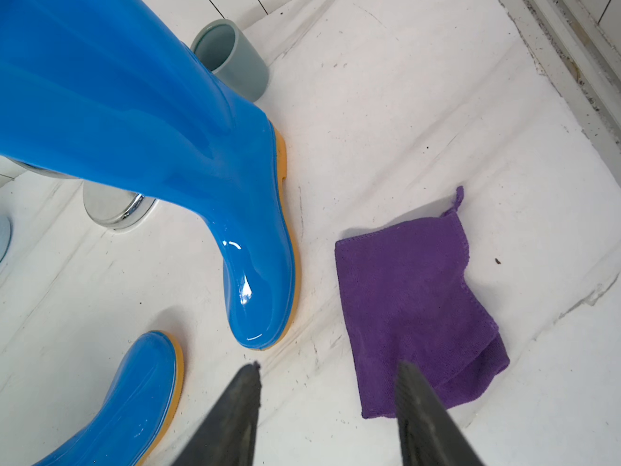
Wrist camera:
Q: If I slice the image with a vertical cut through the gripper, which piece, right or left, would not contain the boot at x=40, y=69?
A. left B. right
A: B
Q: If the photo were rotated a quarter turn counterclockwise, would the dark-purple cloth at x=415, y=313 end up nearer the top or bottom?
A. bottom B. top
A: B
